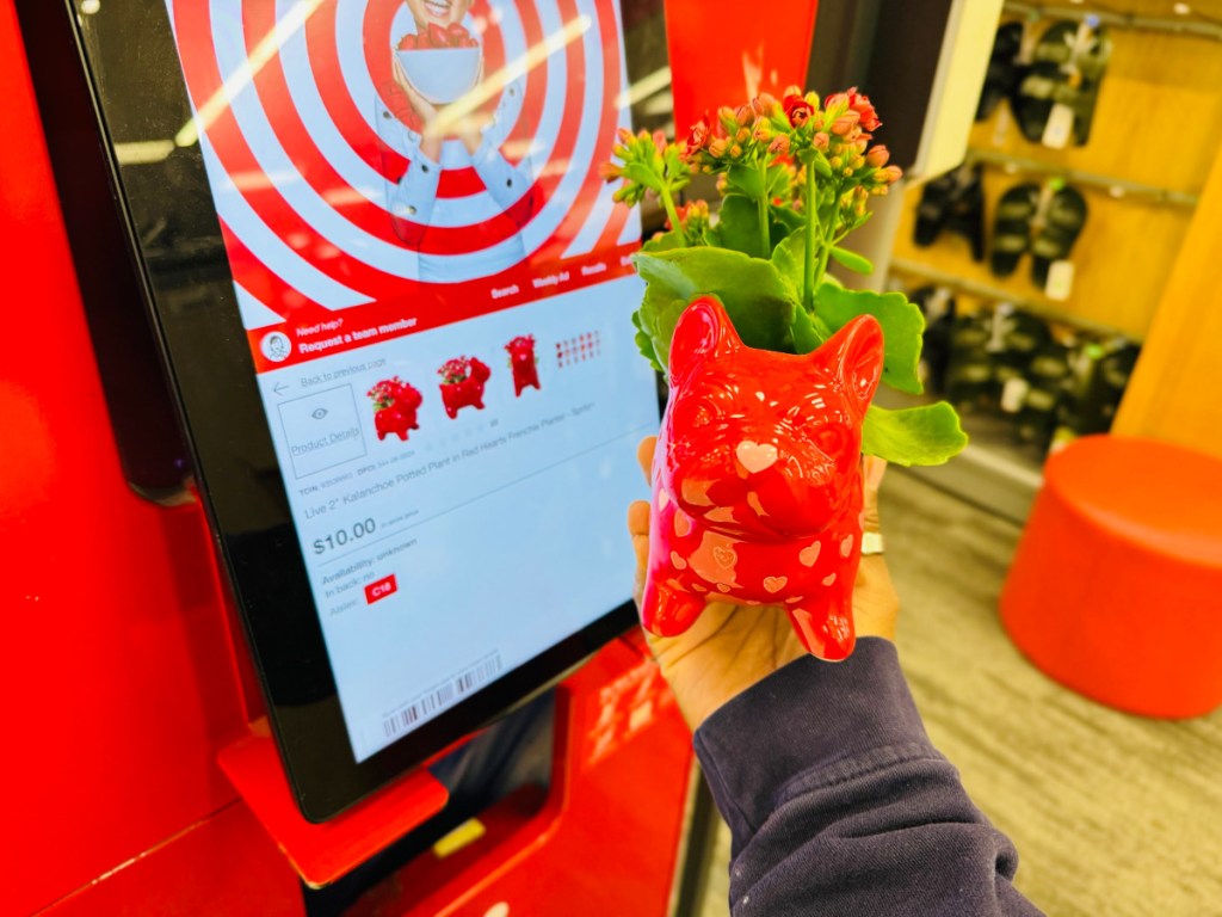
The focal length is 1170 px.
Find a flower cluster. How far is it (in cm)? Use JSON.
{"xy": [766, 174], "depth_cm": 38.5}
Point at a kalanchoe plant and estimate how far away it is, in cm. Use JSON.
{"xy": [781, 241], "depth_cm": 39.6}
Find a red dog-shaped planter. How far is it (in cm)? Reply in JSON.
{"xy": [761, 479], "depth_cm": 34.7}
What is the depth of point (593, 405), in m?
0.47
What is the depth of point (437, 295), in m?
0.41
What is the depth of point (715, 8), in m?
0.52
